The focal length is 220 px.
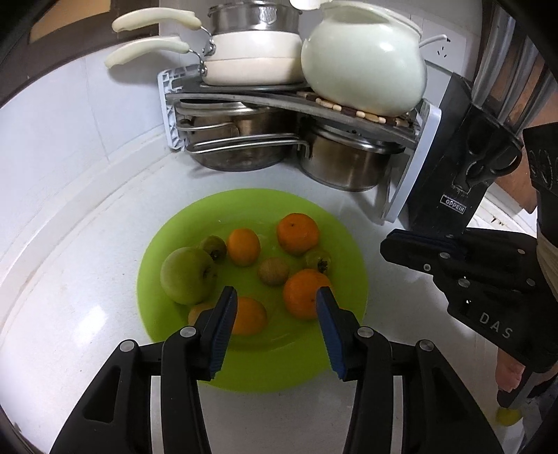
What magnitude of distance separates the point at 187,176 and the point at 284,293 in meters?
0.257

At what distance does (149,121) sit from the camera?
301 millimetres

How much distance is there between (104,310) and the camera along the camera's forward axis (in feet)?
0.531

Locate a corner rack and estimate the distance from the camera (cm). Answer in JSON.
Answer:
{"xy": [286, 97], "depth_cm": 21.8}

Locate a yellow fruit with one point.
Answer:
(507, 415)

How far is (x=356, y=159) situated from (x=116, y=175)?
38.1 centimetres

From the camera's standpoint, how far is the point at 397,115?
188mm

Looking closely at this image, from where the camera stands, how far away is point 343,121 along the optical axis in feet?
0.636

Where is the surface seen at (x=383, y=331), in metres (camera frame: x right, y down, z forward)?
(0.102, 0.091, 0.173)

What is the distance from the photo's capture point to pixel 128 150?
28.6 centimetres

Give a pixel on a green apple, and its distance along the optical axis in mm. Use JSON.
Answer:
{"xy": [186, 276], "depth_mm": 152}

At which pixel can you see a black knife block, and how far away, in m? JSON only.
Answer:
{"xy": [453, 174], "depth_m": 0.186}

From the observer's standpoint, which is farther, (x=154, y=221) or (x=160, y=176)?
(x=160, y=176)

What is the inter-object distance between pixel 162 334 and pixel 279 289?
11.1 cm

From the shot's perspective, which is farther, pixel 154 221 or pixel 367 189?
pixel 367 189

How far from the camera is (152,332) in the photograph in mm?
141

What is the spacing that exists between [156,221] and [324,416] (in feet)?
0.932

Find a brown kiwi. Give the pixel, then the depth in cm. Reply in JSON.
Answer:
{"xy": [273, 271], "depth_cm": 18.4}

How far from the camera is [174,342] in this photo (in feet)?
0.223

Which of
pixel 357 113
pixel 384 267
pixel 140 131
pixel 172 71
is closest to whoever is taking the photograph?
pixel 357 113

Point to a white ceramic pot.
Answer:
(363, 59)

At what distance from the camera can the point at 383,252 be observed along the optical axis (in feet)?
0.452

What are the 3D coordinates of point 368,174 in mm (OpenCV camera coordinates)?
(136, -92, 289)
